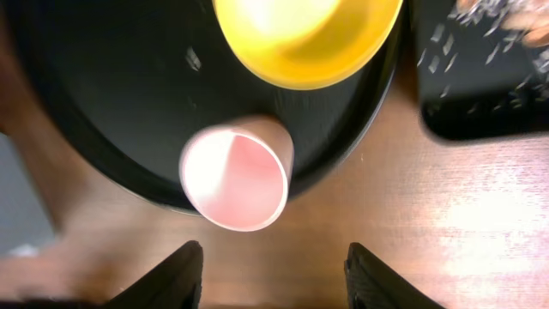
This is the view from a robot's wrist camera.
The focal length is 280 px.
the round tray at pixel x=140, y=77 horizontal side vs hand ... left
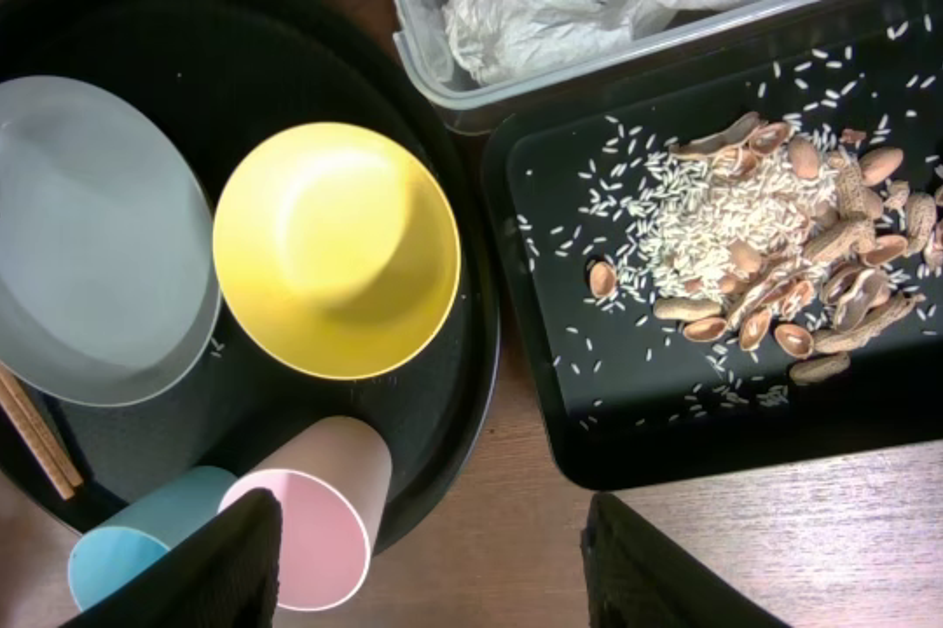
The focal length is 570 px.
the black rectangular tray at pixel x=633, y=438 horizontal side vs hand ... right
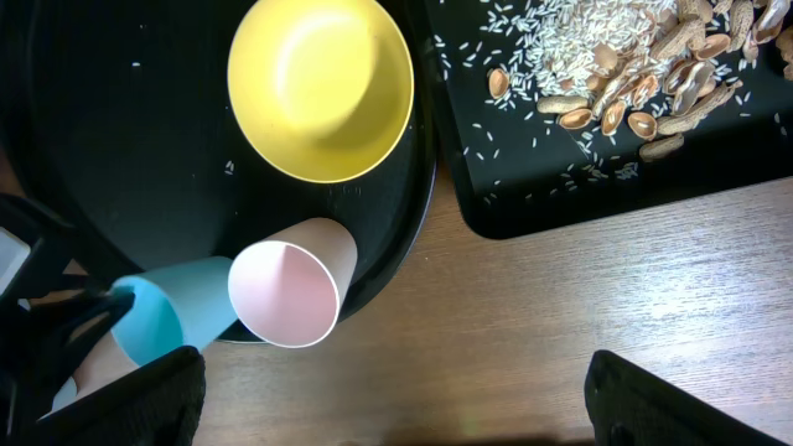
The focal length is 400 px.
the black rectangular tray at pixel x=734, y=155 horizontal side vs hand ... right
